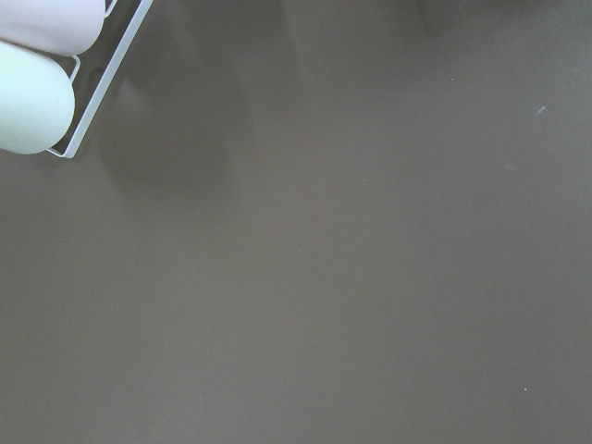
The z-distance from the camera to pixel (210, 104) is 39.2 cm.
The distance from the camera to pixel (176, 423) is 40.5 cm.
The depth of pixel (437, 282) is 38.9 cm.
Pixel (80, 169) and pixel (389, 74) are 29.7 cm apart.
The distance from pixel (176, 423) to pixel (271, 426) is 9.0 cm.
